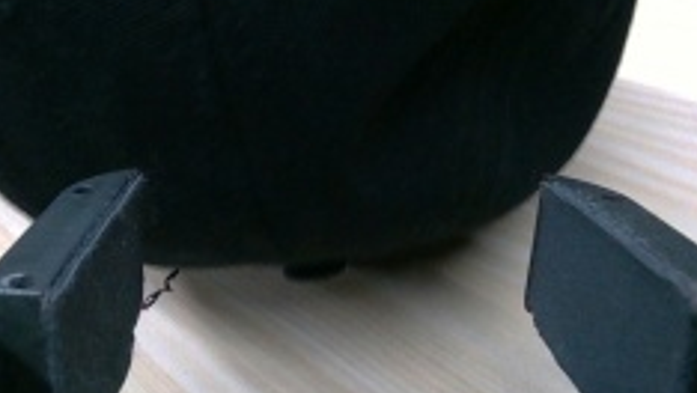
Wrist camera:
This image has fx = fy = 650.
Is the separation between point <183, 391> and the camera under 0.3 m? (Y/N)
Y.

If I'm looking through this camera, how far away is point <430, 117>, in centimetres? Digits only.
13.7

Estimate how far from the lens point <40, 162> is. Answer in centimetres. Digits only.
12.9

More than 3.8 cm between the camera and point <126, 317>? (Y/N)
Y.

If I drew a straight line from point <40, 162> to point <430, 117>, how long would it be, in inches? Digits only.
3.2

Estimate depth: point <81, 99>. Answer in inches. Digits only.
4.7

